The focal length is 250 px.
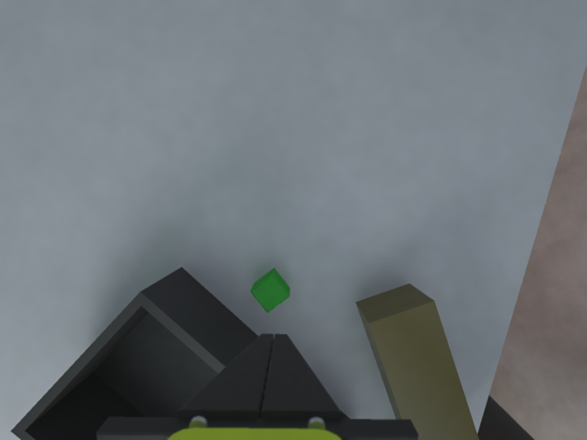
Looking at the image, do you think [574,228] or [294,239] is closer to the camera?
[294,239]

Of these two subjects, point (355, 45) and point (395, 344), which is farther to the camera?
point (355, 45)

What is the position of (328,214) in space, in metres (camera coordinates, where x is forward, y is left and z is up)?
(0.236, -0.033, 0.005)

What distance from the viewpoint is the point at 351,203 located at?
23.6cm

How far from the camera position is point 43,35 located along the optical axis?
0.731ft

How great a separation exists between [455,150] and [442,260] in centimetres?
10.3

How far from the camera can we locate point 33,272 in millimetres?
238

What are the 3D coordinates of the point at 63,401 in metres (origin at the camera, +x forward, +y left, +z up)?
(0.210, 0.190, -0.150)

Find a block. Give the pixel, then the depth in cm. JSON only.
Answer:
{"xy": [271, 290], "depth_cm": 21.6}

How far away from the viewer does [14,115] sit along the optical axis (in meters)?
0.23

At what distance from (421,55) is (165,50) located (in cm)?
22.8

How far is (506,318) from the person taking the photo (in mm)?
245

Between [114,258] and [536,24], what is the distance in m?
0.44

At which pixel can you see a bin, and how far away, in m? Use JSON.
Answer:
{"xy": [142, 362], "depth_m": 0.243}

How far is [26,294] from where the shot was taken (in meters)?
0.24

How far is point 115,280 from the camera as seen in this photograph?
0.24 m

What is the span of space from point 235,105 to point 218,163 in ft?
0.18

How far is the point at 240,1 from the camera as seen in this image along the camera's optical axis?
0.22 m

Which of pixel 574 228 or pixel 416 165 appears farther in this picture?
pixel 574 228
